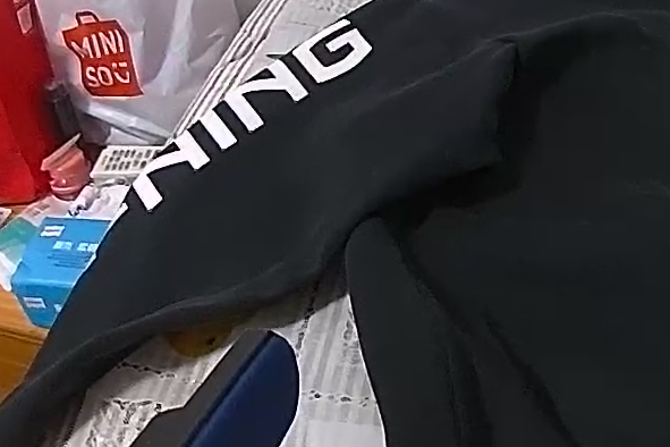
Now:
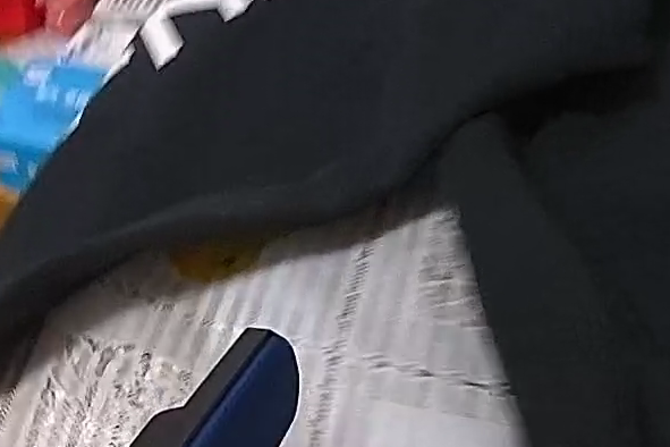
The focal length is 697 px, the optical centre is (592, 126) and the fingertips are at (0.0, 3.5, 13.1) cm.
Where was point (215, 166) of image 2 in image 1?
[195, 277]
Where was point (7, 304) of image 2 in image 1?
[56, 380]
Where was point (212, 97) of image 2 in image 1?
[187, 228]
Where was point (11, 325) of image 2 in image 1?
[61, 397]
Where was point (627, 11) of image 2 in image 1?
[480, 124]
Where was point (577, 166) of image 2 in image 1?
[448, 246]
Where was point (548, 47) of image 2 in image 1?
[418, 160]
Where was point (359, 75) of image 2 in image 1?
[293, 200]
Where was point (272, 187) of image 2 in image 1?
[235, 285]
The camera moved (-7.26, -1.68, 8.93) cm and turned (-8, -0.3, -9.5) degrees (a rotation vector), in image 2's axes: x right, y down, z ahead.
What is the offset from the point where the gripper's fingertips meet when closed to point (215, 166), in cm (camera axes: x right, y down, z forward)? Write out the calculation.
In image 1: (195, 277)
Lens distortion: too large to triangulate
Estimated depth ~ 24.6 cm
Right of the camera ~ -14.9 cm
Down from the camera ~ 1.6 cm
Offset = (right, down, depth) - fingertips = (-14.9, 1.6, 24.6) - (0.0, 3.5, 13.1) = (-14.9, -1.9, 11.5) cm
Would the fingertips close on that exact spot? no
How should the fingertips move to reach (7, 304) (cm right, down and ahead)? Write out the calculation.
In image 1: (56, 380)
Lens distortion: too large to triangulate
Estimated depth ~ 16.8 cm
Right of the camera ~ -19.9 cm
Down from the camera ~ 6.0 cm
Offset = (right, down, depth) - fingertips = (-19.9, 6.0, 16.8) - (0.0, 3.5, 13.1) = (-19.9, 2.5, 3.7) cm
Would the fingertips close on that exact spot? no
